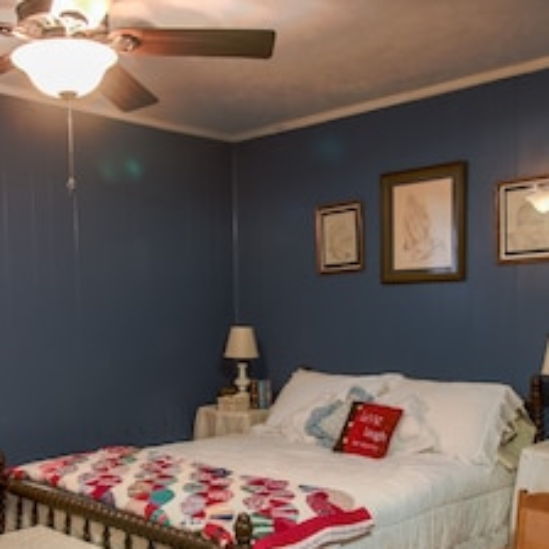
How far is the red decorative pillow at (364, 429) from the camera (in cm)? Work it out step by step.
Edge pixels: (379, 402), (359, 456)
Actual span ≈ 25.9 cm
Apparent span = sqrt((379 - 359)^2 + (456 - 402)^2) = 58 px
Focal length ≈ 760 px
Distance from the camera = focal length * actual span / apparent span = 760 * 25.9 / 58 = 339.4 cm
